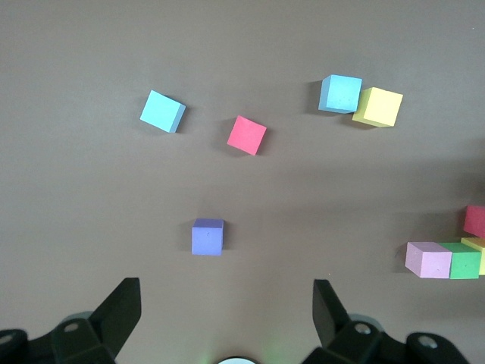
What's the z-distance of the purple cube at (428, 259) from the camera in centimeters? Roughly is fine.
Answer: Approximately 61 cm.
How wide is the yellow block at (377, 108), so I know how far to open the claw in centimeters? Roughly is fine.
Answer: Around 7 cm, I'd say.
Roughly how far is the yellow block at (377, 108) from the purple cube at (428, 259) in the actual scene in centimeters? Roughly is fine.
Answer: Approximately 33 cm.
Quick one: is the pink block at (246, 134) under 3 cm wide? Yes or no?
Answer: no
